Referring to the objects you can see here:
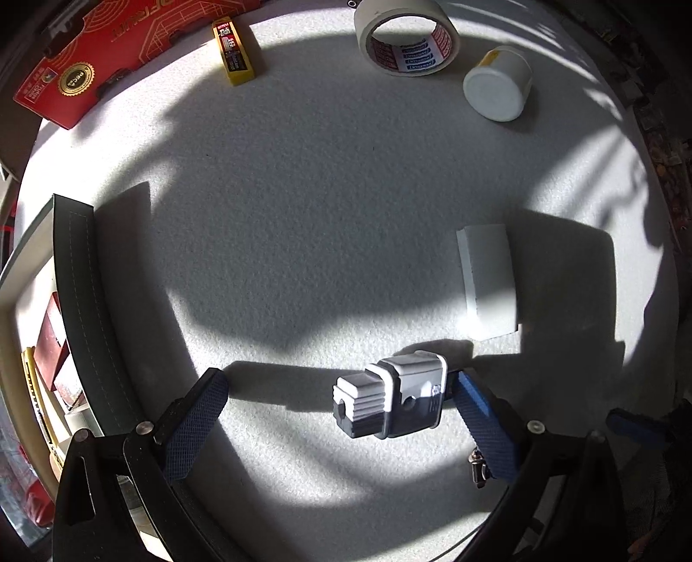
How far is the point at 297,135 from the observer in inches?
4.31

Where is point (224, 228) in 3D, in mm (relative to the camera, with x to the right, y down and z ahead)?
(-51, -30, 109)

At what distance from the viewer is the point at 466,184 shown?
0.363 ft

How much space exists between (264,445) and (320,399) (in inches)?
1.52

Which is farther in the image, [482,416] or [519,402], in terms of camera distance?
[519,402]

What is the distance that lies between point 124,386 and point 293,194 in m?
0.131

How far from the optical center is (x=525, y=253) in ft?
0.365

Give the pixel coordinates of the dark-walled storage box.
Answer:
(93,320)

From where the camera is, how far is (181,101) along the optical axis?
10.8 centimetres

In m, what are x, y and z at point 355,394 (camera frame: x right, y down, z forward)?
(0.005, 0.031, 0.079)

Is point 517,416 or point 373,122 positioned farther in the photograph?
point 373,122

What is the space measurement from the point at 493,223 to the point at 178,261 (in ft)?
0.499

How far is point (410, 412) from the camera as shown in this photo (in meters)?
0.085

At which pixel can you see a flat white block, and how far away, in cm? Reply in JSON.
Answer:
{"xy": [488, 283], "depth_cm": 10.1}

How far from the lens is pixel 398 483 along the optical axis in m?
0.110

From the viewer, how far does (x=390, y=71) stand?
0.354ft

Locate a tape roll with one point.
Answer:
(406, 36)

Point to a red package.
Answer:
(100, 56)

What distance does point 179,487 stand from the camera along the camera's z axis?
0.100 metres

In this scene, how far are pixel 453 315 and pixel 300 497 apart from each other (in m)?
0.121

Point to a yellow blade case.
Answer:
(233, 52)
